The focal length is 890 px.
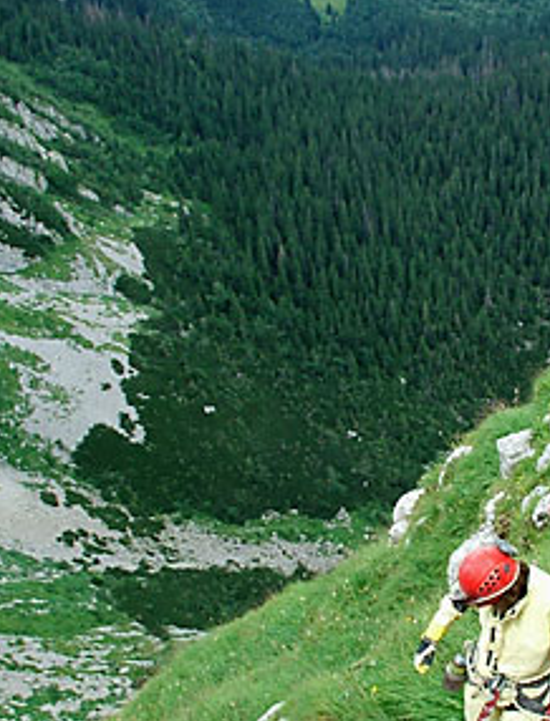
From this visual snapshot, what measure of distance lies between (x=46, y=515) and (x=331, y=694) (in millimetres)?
73848

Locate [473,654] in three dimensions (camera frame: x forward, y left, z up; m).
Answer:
(7.70, -1.79, -2.66)

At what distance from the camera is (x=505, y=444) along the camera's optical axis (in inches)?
635

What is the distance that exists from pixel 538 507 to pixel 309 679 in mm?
4303

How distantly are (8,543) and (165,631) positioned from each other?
17.2m

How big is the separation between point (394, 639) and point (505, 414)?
23.5ft

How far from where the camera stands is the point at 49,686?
48.1 m

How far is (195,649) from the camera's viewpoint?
19929 millimetres

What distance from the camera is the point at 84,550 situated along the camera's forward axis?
76.7 metres

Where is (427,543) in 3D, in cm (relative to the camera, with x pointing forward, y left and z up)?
(1547, -272, -326)

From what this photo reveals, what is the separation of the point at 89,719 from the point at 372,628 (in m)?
32.1

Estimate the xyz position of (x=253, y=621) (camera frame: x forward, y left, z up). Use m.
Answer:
(19.24, 0.48, -5.76)

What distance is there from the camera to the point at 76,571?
238 ft

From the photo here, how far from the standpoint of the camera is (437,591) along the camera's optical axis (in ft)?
45.3

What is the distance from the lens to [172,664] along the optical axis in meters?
20.1

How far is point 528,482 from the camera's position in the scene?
46.2 feet

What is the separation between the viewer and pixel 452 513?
1569 cm
